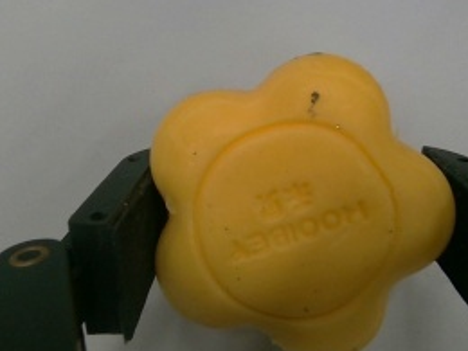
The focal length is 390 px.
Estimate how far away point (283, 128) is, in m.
0.066
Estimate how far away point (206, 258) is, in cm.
6.9
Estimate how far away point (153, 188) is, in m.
0.082
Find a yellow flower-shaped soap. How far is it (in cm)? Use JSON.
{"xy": [308, 202], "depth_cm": 6.7}
